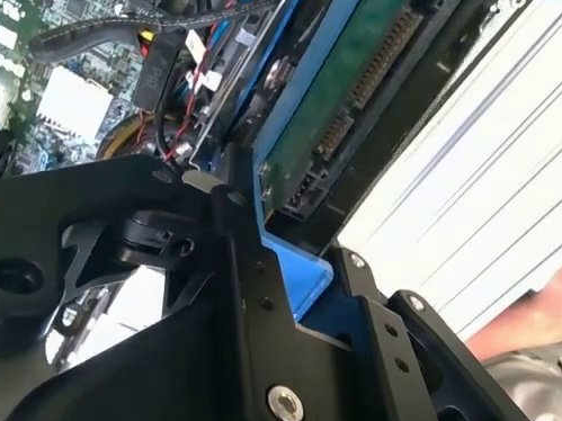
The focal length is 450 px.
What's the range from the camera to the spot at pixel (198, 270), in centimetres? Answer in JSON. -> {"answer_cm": 10.4}
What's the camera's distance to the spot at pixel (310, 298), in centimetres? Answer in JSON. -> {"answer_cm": 12.2}
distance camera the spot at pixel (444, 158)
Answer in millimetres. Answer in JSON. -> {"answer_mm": 374}
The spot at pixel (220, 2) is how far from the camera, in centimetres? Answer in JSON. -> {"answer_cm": 30.3}
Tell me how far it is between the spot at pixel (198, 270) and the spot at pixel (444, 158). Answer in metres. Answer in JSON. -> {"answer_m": 0.316}
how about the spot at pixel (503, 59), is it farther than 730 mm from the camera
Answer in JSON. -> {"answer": false}
